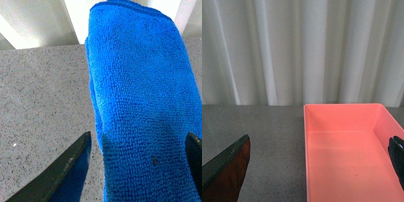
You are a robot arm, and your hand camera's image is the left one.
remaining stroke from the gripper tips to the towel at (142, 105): 20 millimetres.
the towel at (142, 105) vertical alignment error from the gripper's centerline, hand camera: Up 11 millimetres.
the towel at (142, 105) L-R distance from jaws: Right 6 millimetres.
